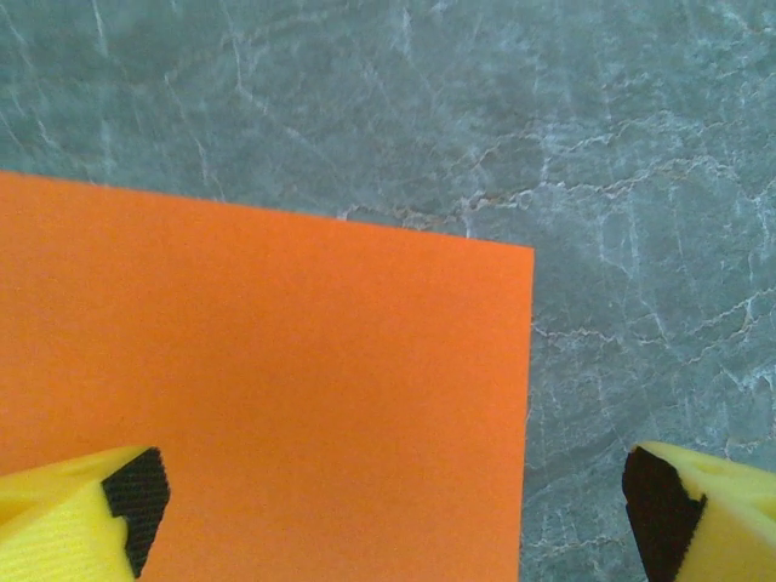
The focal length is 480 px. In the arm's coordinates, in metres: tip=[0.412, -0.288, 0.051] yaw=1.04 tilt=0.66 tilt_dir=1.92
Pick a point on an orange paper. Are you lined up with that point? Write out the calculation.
Orange paper: pixel (321, 372)
Spot straight below the gripper: (330, 429)
Error right in the image: about -0.002 m
Error up in the image: about 0.015 m
Image right, in the arm's axes = (cos(yaw), sin(yaw)) = (cos(1.04), sin(1.04)) = (0.506, 0.862)
Image up, in the arm's axes = (-sin(yaw), cos(yaw)) = (-0.862, 0.506)
Move = error right * image right + error up * image up = -0.002 * (0.506, 0.862) + 0.015 * (-0.862, 0.506) = (-0.014, 0.006) m
Goal = tip + move = (0.412, -0.288) + (-0.014, 0.006) = (0.398, -0.282) m
Length of the move = sqrt((-0.014)^2 + 0.006^2) = 0.015 m
Lined up (within 0.02 m)? 0.015 < 0.02, so yes
